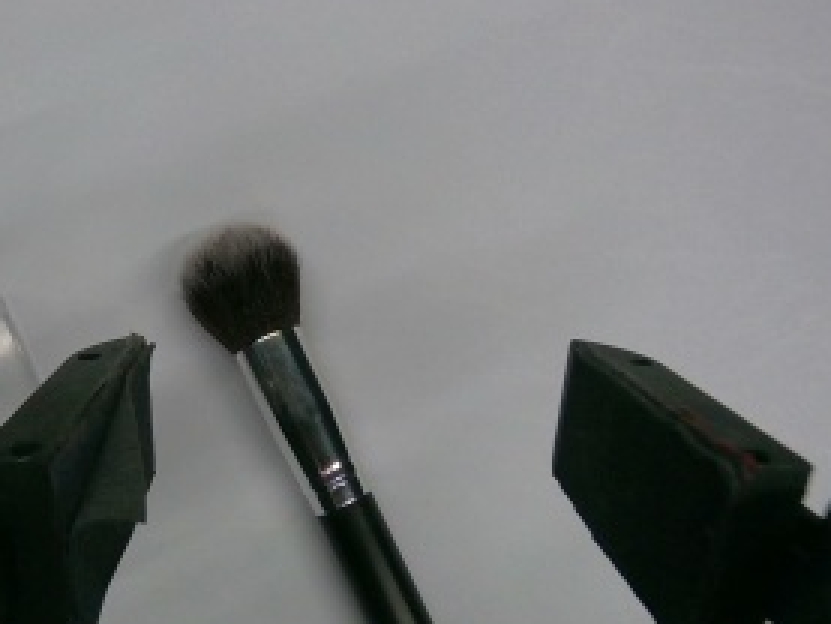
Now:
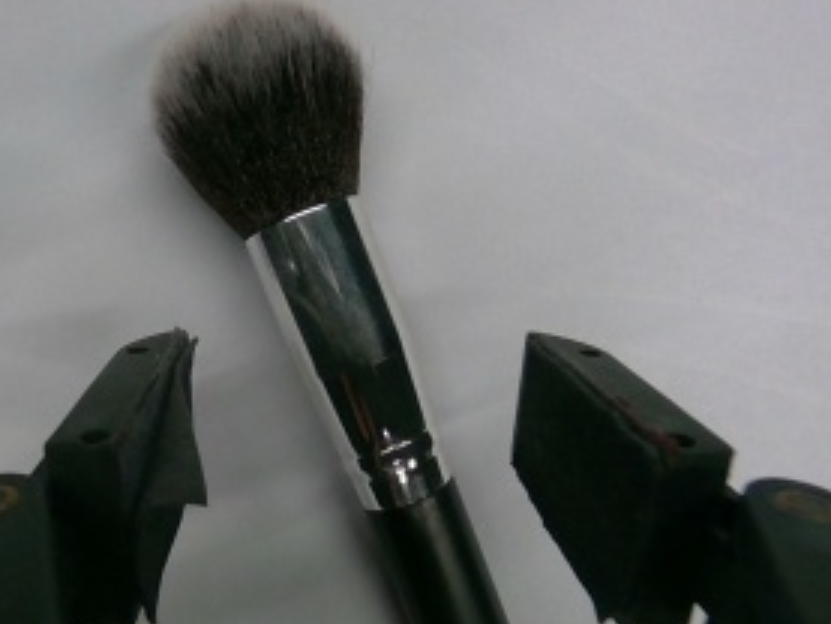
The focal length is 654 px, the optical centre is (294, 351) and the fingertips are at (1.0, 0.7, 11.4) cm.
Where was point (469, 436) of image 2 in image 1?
[385, 470]
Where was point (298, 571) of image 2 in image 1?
[263, 571]
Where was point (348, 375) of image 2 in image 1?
[301, 429]
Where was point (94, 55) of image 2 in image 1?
[143, 256]
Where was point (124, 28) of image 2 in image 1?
[160, 240]
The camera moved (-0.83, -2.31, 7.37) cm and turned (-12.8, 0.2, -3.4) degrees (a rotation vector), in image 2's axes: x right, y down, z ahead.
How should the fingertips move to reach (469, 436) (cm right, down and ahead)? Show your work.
Same point in image 1: (385, 470)
Lens distortion: small
Corrected for the turn = (385, 470) rotated by (12.8, -0.2, 3.4) degrees = (378, 328)
Shift in y = 328 - 436 = -108 px
Pixels from centre = 328 - 351 = -23 px
Depth = (focal length · move down - pixels from centre · move ahead) / shift = (654 · (-2.31) - (-23) · 7.37) / (-108) = (-1510.74 - (-169.51)) / (-108) = -1341.23 / (-108) = 12.4 cm
Right of the camera = (x - centre x) · depth / focal length = (469 - 294) · 12.4 / 654 = 3.3 cm
Down from the camera = (y - centre y) · depth / focal length = (436 - 351) · 12.4 / 654 = 1.6 cm
From the fingertips = (right, down, depth) - fingertips = (3.3, 1.6, 12.4) - (1.0, 0.7, 11.4) = (2.3, 0.9, 1.0) cm
Between the fingers? maybe
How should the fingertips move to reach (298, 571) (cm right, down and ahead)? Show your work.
Same point in image 1: (263, 571)
Lens distortion: small
Corrected for the turn = (263, 571) rotated by (12.8, -0.2, 3.4) degrees = (254, 415)
Shift in y = 415 - 571 = -156 px
Pixels from centre = 415 - 351 = 64 px
Depth = (focal length · move down - pixels from centre · move ahead) / shift = (654 · (-2.31) - 64 · 7.37) / (-156) = (-1510.74 - 471.68) / (-156) = -1982.42 / (-156) = 12.7 cm
Right of the camera = (x - centre x) · depth / focal length = (298 - 294) · 12.7 / 654 = 0.1 cm
Down from the camera = (y - centre y) · depth / focal length = (571 - 351) · 12.7 / 654 = 4.3 cm
From the fingertips = (right, down, depth) - fingertips = (0.1, 4.3, 12.7) - (1.0, 0.7, 11.4) = (-0.9, 3.6, 1.3) cm
Between the fingers? no
